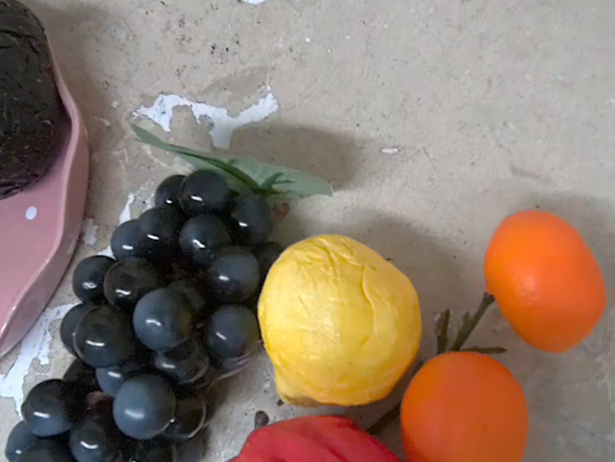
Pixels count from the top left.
With the gripper opened to 3 inches, will the yellow lemon fit between the fingers?
yes
Guess how far the yellow lemon is from the lens. Give it in inches.
6.3
